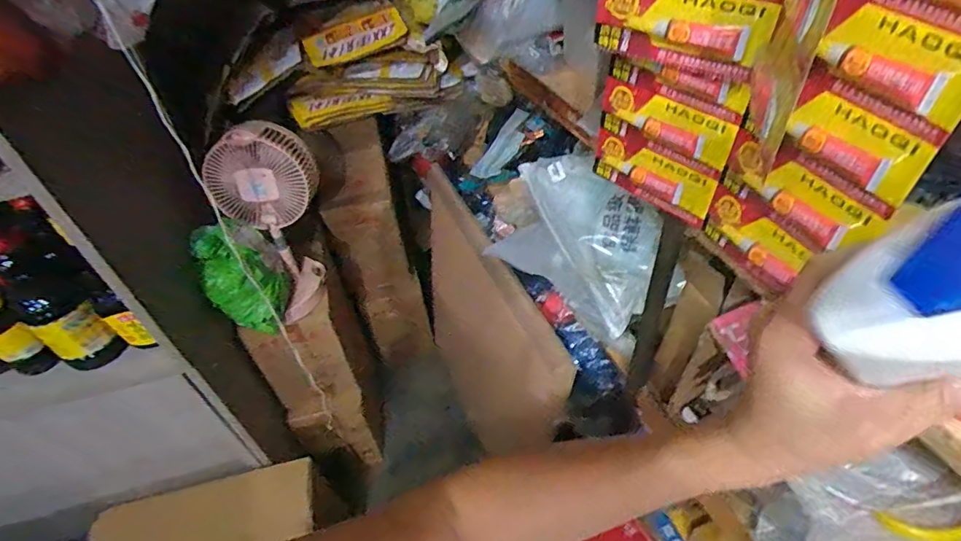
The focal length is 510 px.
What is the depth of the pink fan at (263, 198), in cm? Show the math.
Edges: (222, 135), (318, 301)
Actual size ≈ 37.5 cm
Apparent size = √((318 − 222)² + (301 − 135)²) = 192 px
Distance = focal length × actual size ÷ apparent size = 510 × 37.5 ÷ 192 = 99.6 cm
